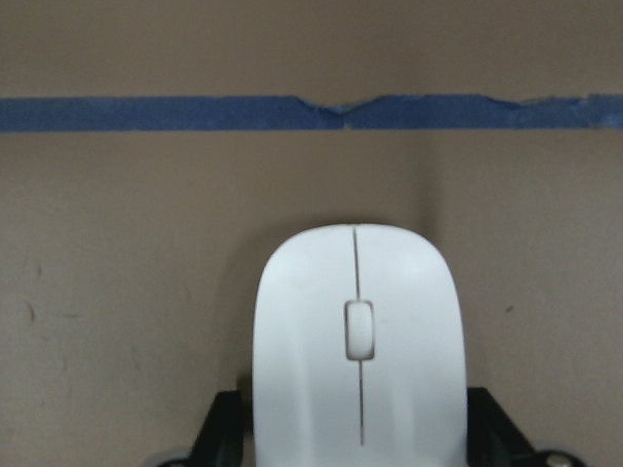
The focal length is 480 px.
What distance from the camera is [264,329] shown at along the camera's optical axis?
0.423 ft

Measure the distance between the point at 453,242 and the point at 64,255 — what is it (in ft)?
0.386

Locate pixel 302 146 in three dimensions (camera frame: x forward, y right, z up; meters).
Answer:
(0.142, -0.003, 0.026)

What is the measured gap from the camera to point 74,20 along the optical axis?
0.138m

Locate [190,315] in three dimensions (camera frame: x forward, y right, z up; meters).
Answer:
(0.148, -0.037, -0.025)

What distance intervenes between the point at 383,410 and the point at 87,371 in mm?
92

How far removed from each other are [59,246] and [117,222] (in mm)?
20

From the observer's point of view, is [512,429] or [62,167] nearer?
[512,429]

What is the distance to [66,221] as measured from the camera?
5.70 inches

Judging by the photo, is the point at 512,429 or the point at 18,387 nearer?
the point at 512,429

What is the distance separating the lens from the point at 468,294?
5.79 inches

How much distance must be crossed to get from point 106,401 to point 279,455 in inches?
2.43

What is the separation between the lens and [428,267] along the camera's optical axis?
0.133 metres

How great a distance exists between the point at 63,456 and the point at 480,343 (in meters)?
0.137

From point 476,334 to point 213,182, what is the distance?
9.3 cm

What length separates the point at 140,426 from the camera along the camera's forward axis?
5.99 inches

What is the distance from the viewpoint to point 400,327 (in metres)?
0.129

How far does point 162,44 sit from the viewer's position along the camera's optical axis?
5.48 inches

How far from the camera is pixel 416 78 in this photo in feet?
0.460

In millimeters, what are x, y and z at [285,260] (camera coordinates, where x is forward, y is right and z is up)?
(131, -7, -7)

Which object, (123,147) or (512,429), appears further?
(123,147)
